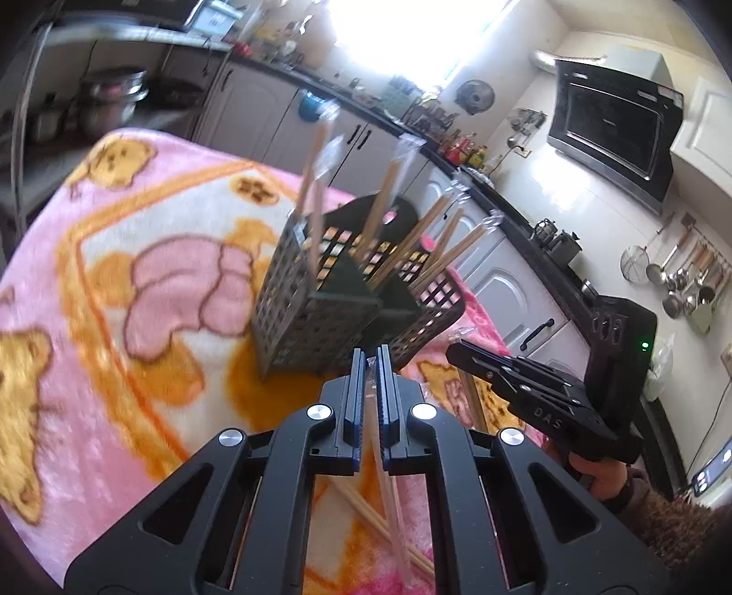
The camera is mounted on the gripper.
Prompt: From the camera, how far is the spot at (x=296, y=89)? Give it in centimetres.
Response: Around 110.5 cm.

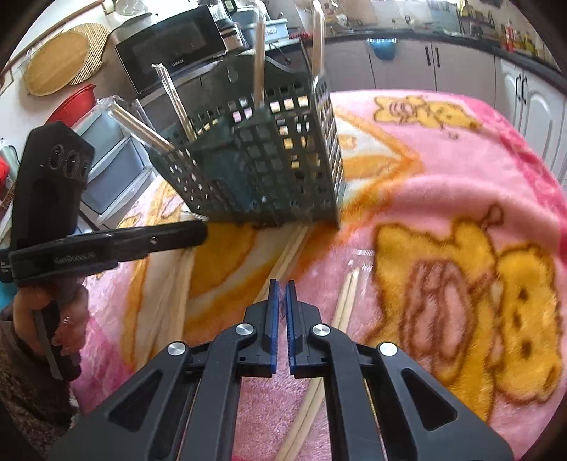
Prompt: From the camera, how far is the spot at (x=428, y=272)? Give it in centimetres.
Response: Around 13.3 cm.

